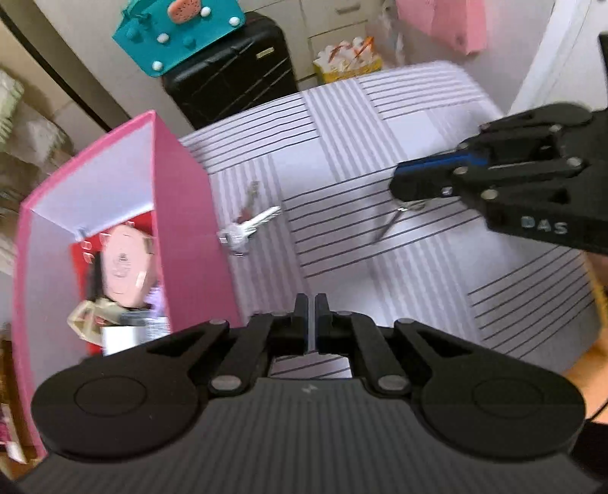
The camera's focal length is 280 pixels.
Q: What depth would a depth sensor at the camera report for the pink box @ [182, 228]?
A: ~182 mm
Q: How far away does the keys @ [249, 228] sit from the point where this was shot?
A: ~259 mm
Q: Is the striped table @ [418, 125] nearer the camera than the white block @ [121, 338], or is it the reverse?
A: the white block
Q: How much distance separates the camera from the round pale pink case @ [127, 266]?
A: ~220 mm
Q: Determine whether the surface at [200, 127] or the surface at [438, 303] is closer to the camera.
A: the surface at [438, 303]
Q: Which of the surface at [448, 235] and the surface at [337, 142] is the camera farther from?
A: the surface at [337, 142]
